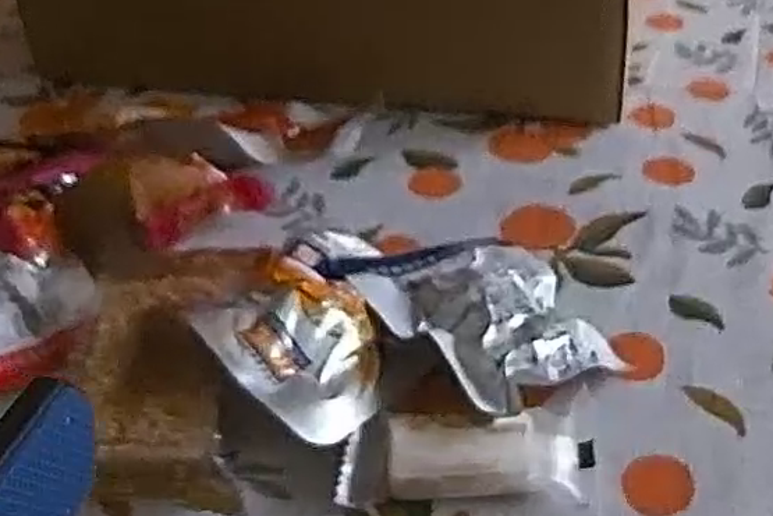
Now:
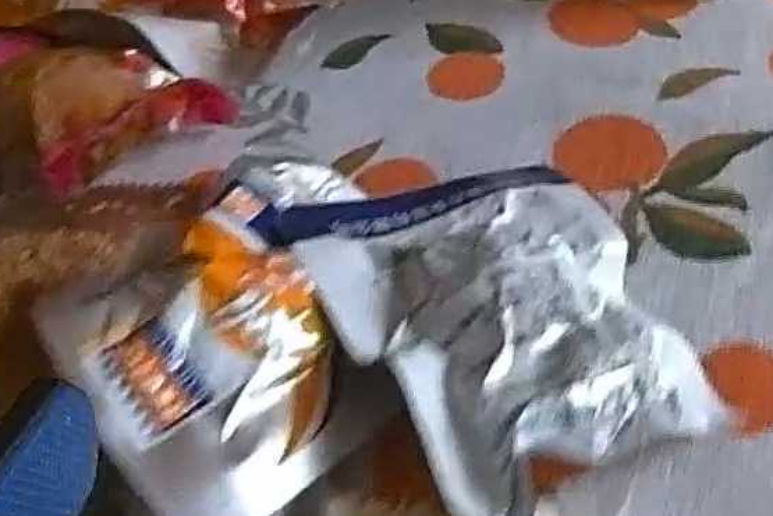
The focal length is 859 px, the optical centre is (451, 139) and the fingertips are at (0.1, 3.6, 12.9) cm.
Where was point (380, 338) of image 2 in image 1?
[411, 327]
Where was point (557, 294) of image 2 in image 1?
[518, 297]
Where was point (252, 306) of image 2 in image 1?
[331, 307]
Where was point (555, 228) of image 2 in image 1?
[510, 266]
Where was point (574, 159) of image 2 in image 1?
[515, 232]
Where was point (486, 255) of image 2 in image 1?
[473, 278]
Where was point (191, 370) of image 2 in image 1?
[296, 345]
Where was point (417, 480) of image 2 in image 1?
[448, 397]
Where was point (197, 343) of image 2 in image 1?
[299, 329]
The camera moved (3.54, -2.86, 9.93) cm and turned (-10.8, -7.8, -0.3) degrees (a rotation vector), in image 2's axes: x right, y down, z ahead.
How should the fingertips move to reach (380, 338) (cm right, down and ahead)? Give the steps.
Match in image 1: (411, 327)
Lens distortion: small
With the camera's turn undone = (411, 327) rotated by (10.8, 7.8, 0.3) degrees = (528, 162)
Parallax in y = 162 - 338 = -176 px
Pixels from centre = 162 - 139 = 23 px
Depth = (focal length * move down - pixels from centre * move ahead) / parallax = (859 * (-2.86) - 23 * 9.93) / (-176) = (-2456.74 - 228.39) / (-176) = -2685.13 / (-176) = 15.3 cm
Right of the camera = (x - centre x) * depth / focal length = (380 - 451) * 15.3 / 859 = -1.3 cm
Down from the camera = (y - centre y) * depth / focal length = (338 - 139) * 15.3 / 859 = 3.5 cm
Offset = (right, down, depth) - fingertips = (-1.3, 3.5, 15.3) - (0.1, 3.6, 12.9) = (-1.4, -0.1, 2.4) cm
Between the fingers? no
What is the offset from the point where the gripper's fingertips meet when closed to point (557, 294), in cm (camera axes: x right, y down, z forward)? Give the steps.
Match in image 1: (518, 297)
Lens distortion: small
With the camera's turn undone = (518, 297) rotated by (10.8, 7.8, 0.3) degrees = (635, 135)
Parallax in y = 135 - 294 = -159 px
Pixels from centre = 135 - 139 = -4 px
Depth = (focal length * move down - pixels from centre * move ahead) / parallax = (859 * (-2.86) - (-4) * 9.93) / (-159) = (-2456.74 - (-39.72)) / (-159) = -2417.02 / (-159) = 15.2 cm
Right of the camera = (x - centre x) * depth / focal length = (557 - 451) * 15.2 / 859 = 1.9 cm
Down from the camera = (y - centre y) * depth / focal length = (294 - 139) * 15.2 / 859 = 2.7 cm
Offset = (right, down, depth) - fingertips = (1.9, 2.7, 15.2) - (0.1, 3.6, 12.9) = (1.8, -0.9, 2.3) cm
Between the fingers? no
